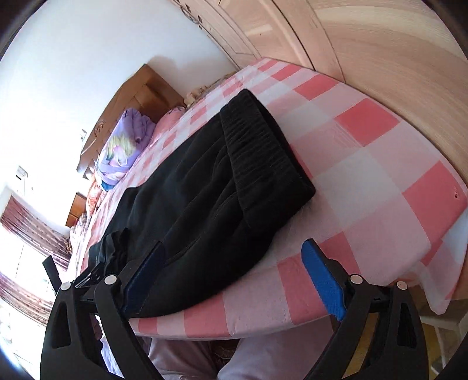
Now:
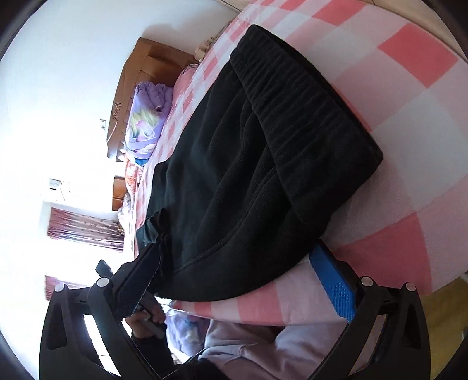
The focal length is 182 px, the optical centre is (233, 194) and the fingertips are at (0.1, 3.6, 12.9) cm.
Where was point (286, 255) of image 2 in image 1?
[235, 267]
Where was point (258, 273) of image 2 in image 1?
[209, 285]
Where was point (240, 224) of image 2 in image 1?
[200, 236]
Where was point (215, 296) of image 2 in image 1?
[163, 310]
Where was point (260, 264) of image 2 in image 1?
[211, 277]
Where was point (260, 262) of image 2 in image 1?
[212, 275]
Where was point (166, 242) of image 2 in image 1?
[122, 259]
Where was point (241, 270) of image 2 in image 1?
[193, 282]
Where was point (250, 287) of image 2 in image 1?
[198, 299]
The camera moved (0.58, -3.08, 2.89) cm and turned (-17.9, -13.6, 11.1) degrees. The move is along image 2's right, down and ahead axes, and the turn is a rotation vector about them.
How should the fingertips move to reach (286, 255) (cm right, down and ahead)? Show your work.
Same point in image 1: (235, 267)
Lens distortion: small
With the camera's turn undone = (235, 267) rotated by (17.9, 13.6, -11.1) degrees = (286, 202)
Parallax in y = 202 - 255 = -53 px
Pixels from centre = 202 - 194 = 8 px
Depth = (focal length * move down - pixels from centre * move ahead) / parallax = (182 * (-3.08) - 8 * 2.89) / (-53) = (-560.56 - 23.12) / (-53) = -583.68 / (-53) = 11.0 cm
Right of the camera ≈ 3.4 cm
Down from the camera ≈ 4.0 cm
Offset = (right, down, depth) - fingertips = (3.4, 4.0, 11.0) - (0.1, 3.6, 12.9) = (3.3, 0.4, -1.9) cm
Would the fingertips close on that exact spot? maybe
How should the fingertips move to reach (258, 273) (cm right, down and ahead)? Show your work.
Same point in image 1: (209, 285)
Lens distortion: large, but it mostly cancels out here
With the camera's turn undone = (209, 285) rotated by (17.9, 13.6, -11.1) degrees = (264, 221)
Parallax in y = 221 - 273 = -52 px
Pixels from centre = 221 - 194 = 27 px
Depth = (focal length * move down - pixels from centre * move ahead) / parallax = (182 * (-3.08) - 27 * 2.89) / (-52) = (-560.56 - 78.03) / (-52) = -638.59 / (-52) = 12.3 cm
Right of the camera ≈ 1.8 cm
Down from the camera ≈ 5.8 cm
Offset = (right, down, depth) - fingertips = (1.8, 5.8, 12.3) - (0.1, 3.6, 12.9) = (1.7, 2.2, -0.6) cm
Would the fingertips close on that exact spot? no
